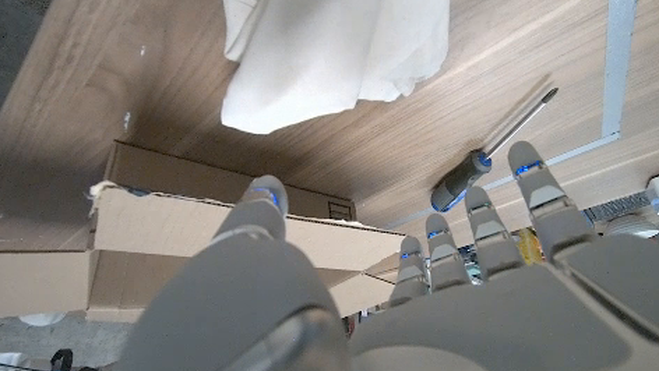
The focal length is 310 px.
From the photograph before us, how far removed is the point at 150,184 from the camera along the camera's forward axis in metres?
0.318

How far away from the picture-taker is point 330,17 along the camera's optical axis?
163mm

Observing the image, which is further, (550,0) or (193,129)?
(193,129)

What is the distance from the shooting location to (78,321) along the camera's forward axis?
0.969 m

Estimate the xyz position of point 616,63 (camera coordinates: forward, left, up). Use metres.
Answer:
(0.262, -0.263, 0.103)

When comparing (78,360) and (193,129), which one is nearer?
(193,129)

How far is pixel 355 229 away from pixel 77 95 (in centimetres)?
24.4

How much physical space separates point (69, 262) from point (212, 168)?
0.466ft

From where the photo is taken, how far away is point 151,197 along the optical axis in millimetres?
211

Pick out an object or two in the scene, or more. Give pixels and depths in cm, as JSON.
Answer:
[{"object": "cloth", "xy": [337, 27], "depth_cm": 16.5}, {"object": "package", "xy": [197, 223], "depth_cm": 25.3}]

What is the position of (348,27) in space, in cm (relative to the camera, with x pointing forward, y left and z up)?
(16.5, -1.1, 7.4)

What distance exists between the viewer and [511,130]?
32.0 cm

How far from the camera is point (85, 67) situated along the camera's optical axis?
0.822ft

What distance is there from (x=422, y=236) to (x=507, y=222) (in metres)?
0.176

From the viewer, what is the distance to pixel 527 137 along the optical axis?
0.350m

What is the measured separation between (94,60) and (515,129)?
0.371 m

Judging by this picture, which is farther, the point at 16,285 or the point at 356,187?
the point at 356,187

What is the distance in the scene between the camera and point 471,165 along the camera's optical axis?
362 millimetres
